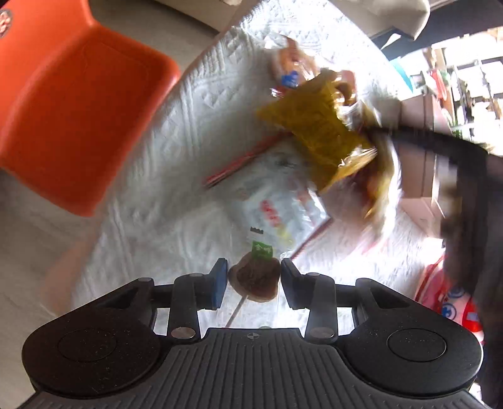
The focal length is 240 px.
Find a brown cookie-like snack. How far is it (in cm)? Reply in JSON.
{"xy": [255, 280], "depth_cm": 14.0}
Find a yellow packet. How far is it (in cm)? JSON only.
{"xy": [317, 132], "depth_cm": 18.3}
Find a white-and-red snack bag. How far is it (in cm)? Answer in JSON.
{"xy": [277, 204], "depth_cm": 19.0}
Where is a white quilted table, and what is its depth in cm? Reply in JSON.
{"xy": [151, 176], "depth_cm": 16.5}
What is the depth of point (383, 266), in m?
0.300
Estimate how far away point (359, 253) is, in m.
0.272
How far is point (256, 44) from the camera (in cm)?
20.3
